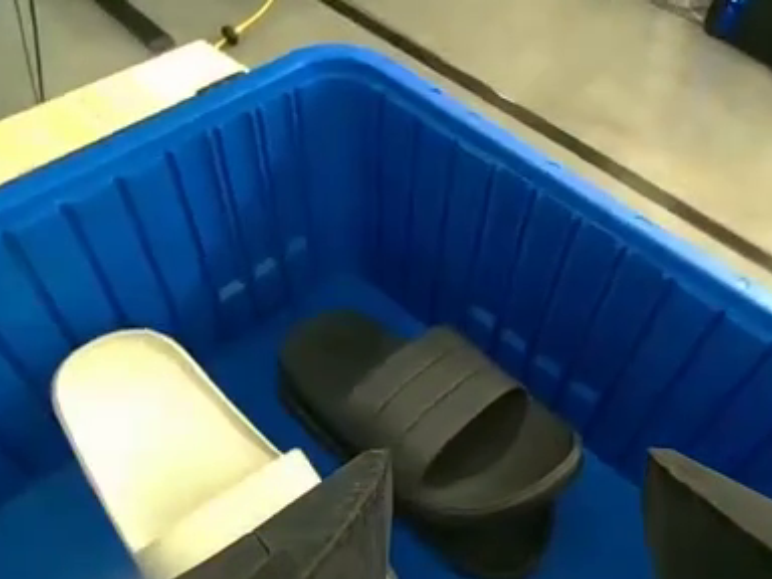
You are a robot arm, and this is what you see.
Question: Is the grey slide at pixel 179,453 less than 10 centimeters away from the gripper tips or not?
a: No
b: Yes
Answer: a

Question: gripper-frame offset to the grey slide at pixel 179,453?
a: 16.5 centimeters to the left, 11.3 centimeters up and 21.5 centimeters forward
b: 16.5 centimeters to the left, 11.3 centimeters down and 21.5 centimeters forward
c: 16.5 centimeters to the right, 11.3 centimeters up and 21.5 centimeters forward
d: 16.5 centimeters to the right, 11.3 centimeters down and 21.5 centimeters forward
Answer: b

